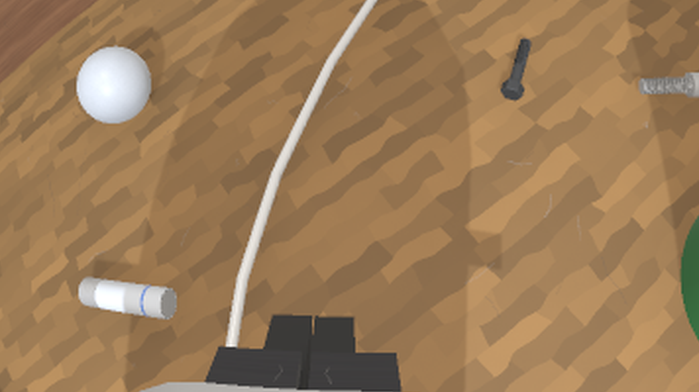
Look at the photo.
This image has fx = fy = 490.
Q: Give the lateral move that would center the gripper on the battery. In cm, please.
A: left by 8.7
Q: How far does the arm still need to advance before the fingertips are even with the ball? In cm, please. Just the number.
A: 9.4
Q: Is the fingertip distance to the bolt near (517, 73) shorter than 40 centimetres?
A: Yes.
Q: Looking at the image, how far left or right of the fingertips is the ball? In cm, please.
A: left by 10.8
Q: how much do we translate the arm in the plane perpendicular to the gripper's axis to target the bolt near (674, 85)
In cm, please.
A: right by 16.7, then up by 8.1
Q: Where does the ball lie vertically with respect to the gripper's line of approach, according to the wrist camera? In cm, please.
A: up by 7.6
